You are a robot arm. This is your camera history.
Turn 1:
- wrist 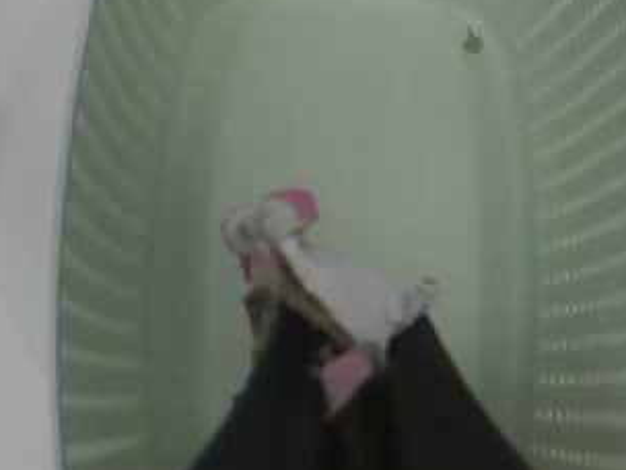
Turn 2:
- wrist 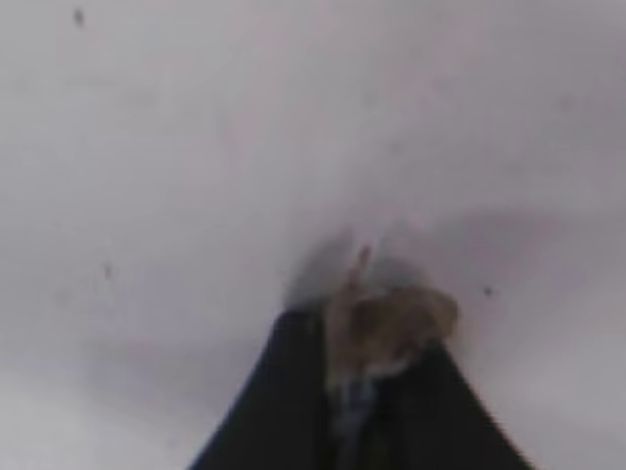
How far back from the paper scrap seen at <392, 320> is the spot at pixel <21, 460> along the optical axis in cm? 2.2cm
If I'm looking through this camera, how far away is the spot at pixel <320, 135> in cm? 10.8cm
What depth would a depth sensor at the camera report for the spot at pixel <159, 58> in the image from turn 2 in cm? 10.6cm
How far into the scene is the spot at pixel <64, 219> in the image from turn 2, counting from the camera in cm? 11.7cm
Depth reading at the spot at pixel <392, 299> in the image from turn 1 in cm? 11.7cm
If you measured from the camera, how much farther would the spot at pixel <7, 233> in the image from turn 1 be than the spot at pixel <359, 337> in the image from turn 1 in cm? 22.1cm
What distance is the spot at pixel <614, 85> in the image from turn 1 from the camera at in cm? 29.6cm
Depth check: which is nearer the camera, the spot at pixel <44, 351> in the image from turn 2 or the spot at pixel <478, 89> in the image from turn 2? The spot at pixel <478, 89> in the image from turn 2
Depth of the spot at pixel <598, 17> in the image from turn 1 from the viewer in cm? 30.4cm
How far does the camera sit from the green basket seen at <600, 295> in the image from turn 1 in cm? 29.8cm
